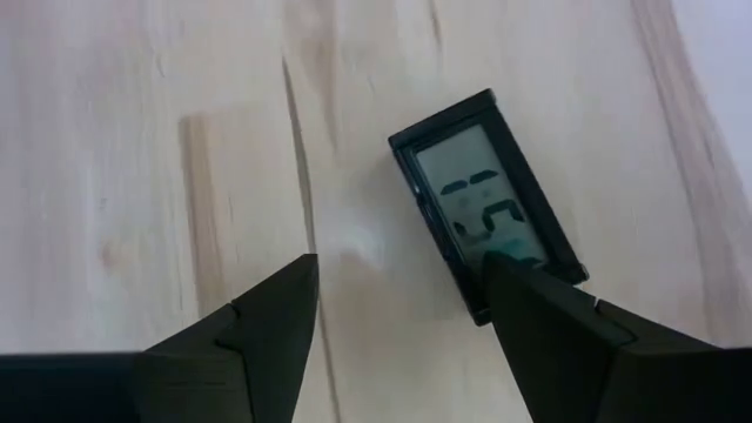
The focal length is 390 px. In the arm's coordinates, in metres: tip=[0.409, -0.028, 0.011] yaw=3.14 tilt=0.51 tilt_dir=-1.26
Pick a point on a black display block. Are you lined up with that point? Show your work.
Black display block: at (488, 200)
Spot straight below the gripper: (417, 271)
Error right in the image ≈ 0.022 m
Error up in the image ≈ 0.021 m
Image right, in the arm's axes = (cos(yaw), sin(yaw)) = (cos(3.14), sin(3.14)) = (-1.000, 0.002)
Image up, in the arm's axes = (-sin(yaw), cos(yaw)) = (-0.002, -1.000)
Move = error right * image right + error up * image up = 0.022 * (-1.000, 0.002) + 0.021 * (-0.002, -1.000) = (-0.022, -0.021) m
Target = tip + move = (0.409, -0.028) + (-0.022, -0.021) = (0.387, -0.049) m
Length of the move = sqrt((-0.022)^2 + (-0.021)^2) = 0.030 m
Lined up (within 0.02 m)? 0.030 >= 0.02, so no
